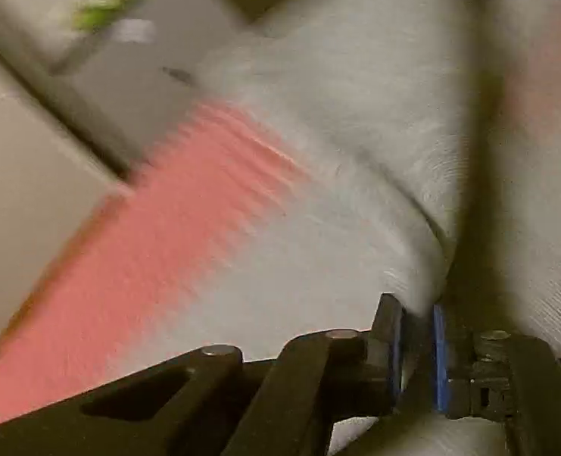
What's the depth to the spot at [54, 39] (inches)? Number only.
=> 59.4
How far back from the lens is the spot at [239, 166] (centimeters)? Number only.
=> 37.6
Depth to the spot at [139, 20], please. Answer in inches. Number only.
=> 48.6
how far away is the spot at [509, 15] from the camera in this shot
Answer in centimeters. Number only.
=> 26.6
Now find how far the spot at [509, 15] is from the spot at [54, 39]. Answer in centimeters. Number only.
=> 153.3
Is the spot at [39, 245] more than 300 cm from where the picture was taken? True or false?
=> False
